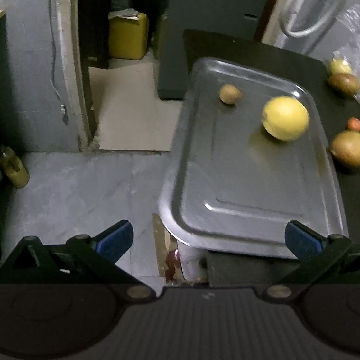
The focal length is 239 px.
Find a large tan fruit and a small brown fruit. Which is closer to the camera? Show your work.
Large tan fruit: pixel (350, 148), depth ≈ 27.8 cm
Small brown fruit: pixel (229, 94), depth ≈ 31.3 cm
Compare the depths: 27.8 < 31.3
Closer to the camera: large tan fruit
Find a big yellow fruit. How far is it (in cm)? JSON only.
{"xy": [285, 118], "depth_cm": 27.4}
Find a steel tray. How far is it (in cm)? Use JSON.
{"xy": [239, 199], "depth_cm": 24.3}
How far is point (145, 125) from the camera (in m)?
1.260
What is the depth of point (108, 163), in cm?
108.7
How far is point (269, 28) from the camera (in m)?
0.756
